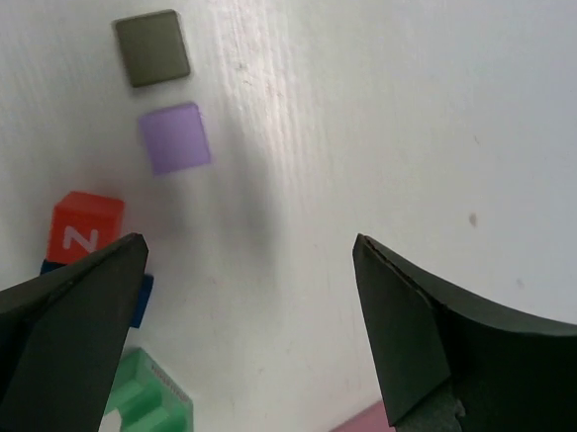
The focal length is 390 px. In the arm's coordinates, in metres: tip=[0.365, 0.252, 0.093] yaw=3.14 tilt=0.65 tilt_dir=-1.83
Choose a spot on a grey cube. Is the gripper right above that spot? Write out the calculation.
Grey cube: pixel (151, 47)
Going straight down, the gripper lands at: (228, 192)
Error right in the image ≈ -0.035 m
Error up in the image ≈ 0.076 m
Image right, in the arm's axes = (cos(yaw), sin(yaw)) = (cos(3.14), sin(3.14)) = (-1.000, 0.002)
Image up, in the arm's axes = (-sin(yaw), cos(yaw)) = (-0.002, -1.000)
Move = error right × image right + error up × image up = -0.035 × (-1.000, 0.002) + 0.076 × (-0.002, -1.000) = (0.035, -0.076) m
New position = tip + move = (0.365, 0.252) + (0.035, -0.076) = (0.400, 0.176) m
Distance to move = √(0.035² + (-0.076)²) = 0.084 m
Lined up (within 0.02 m)? 0.084 ≥ 0.02, so no
